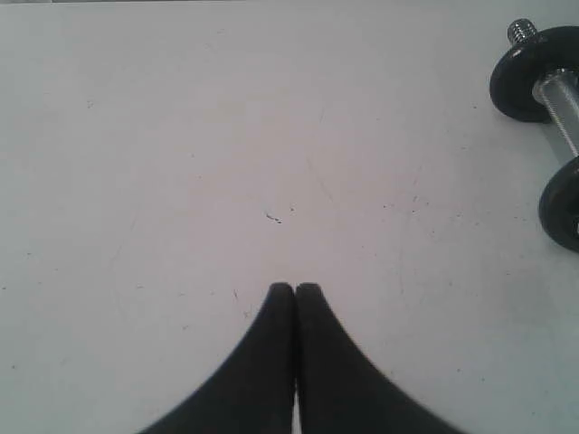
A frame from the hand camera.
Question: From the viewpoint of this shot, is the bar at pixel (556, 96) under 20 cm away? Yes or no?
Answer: No

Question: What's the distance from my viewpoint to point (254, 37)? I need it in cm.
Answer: 54.4 cm

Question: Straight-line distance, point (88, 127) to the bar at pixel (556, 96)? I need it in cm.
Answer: 39.3 cm

